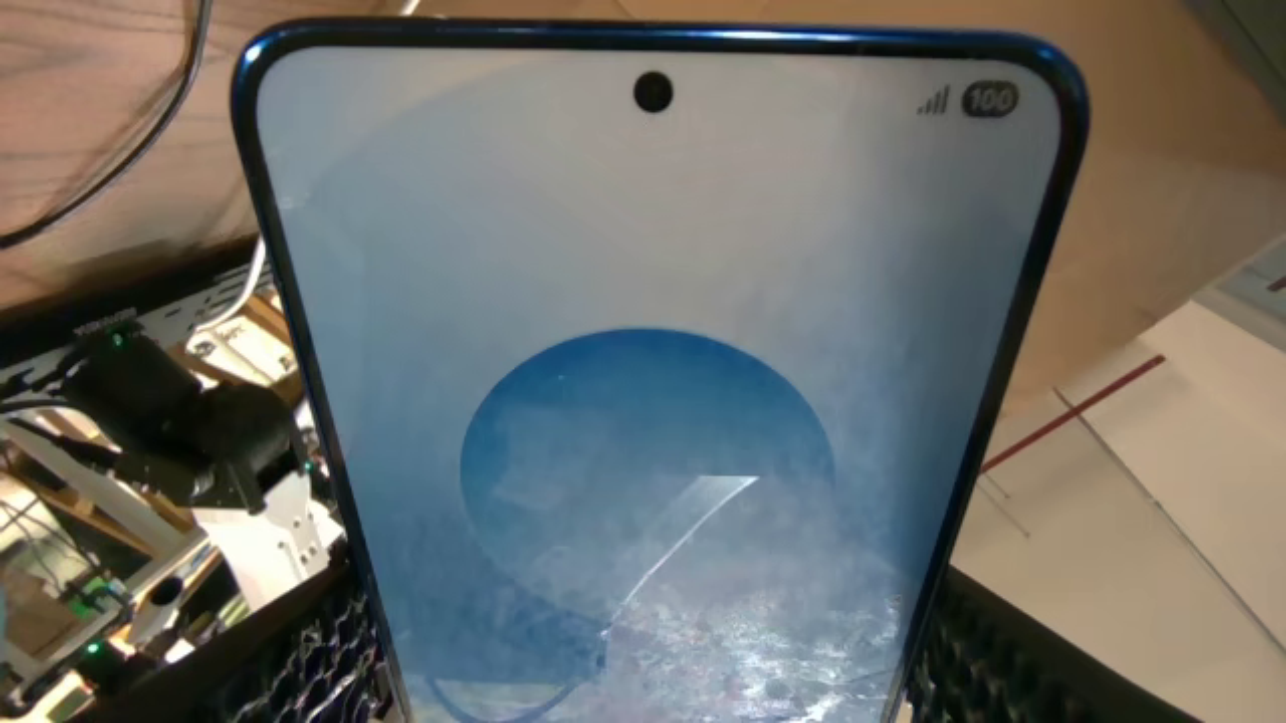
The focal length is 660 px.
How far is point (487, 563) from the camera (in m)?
0.08
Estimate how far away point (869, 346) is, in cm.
6.9
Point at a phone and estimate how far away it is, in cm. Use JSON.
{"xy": [658, 244], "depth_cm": 6.4}
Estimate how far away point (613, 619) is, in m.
0.09
